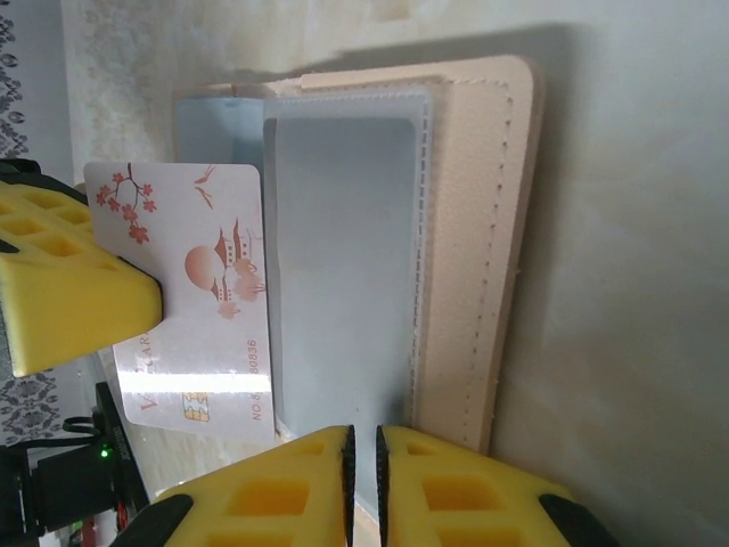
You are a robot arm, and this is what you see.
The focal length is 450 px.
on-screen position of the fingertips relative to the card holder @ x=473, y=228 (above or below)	below
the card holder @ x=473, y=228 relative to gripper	16 mm right, 49 mm up, 2 mm back
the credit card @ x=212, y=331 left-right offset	46 mm left
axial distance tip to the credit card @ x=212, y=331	44 mm
